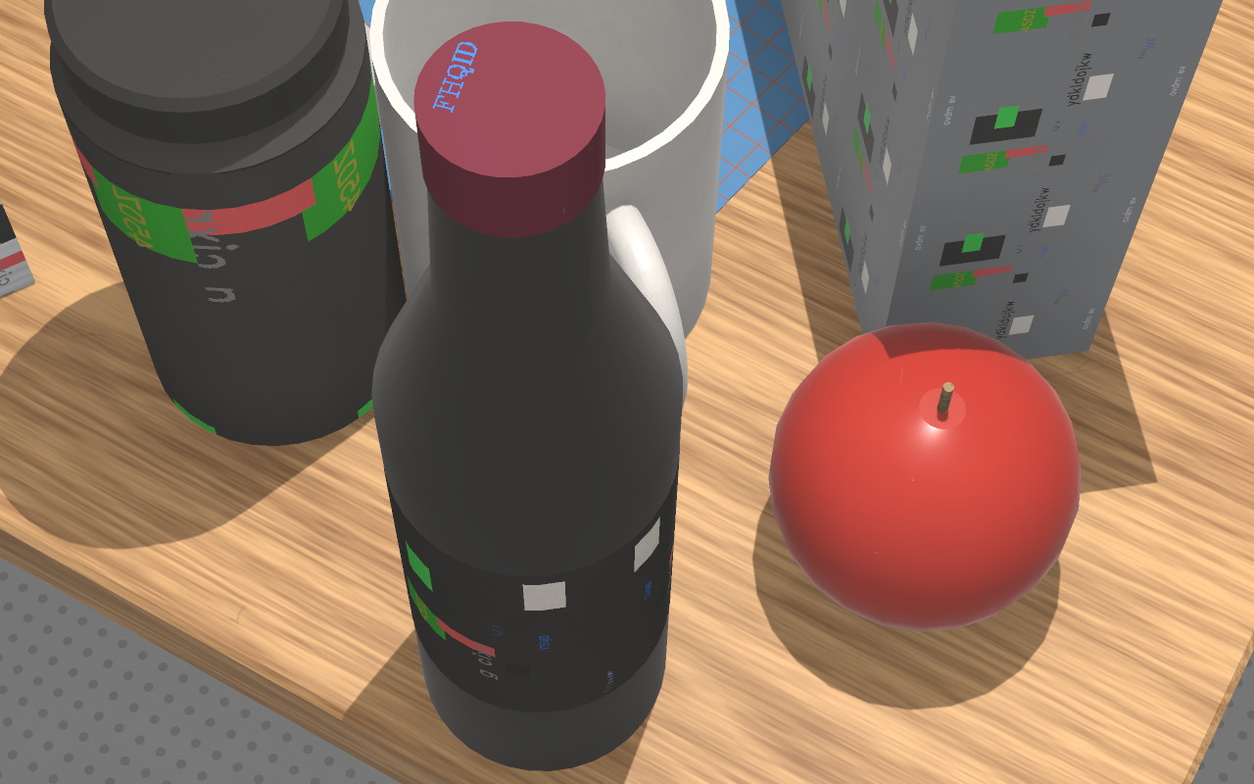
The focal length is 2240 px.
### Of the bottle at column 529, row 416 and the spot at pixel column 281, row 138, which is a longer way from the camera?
the spot at pixel column 281, row 138

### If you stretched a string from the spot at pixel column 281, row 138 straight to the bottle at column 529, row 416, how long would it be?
around 104 mm

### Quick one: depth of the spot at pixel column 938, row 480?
around 503 mm

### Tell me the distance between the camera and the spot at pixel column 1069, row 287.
around 561 mm

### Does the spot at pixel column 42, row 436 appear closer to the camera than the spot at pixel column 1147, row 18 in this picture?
no

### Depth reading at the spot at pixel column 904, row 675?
around 550 mm

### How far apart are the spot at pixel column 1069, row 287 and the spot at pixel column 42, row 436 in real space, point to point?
around 266 mm

